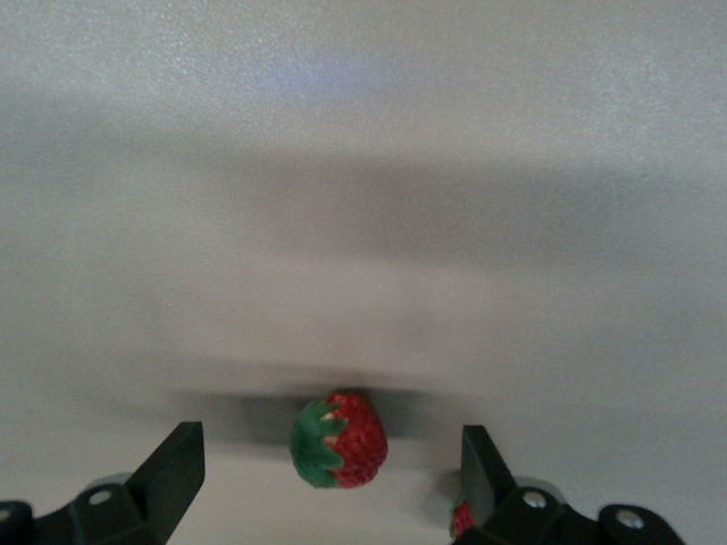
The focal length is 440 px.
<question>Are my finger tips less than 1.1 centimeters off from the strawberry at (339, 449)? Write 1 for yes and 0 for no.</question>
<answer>0</answer>
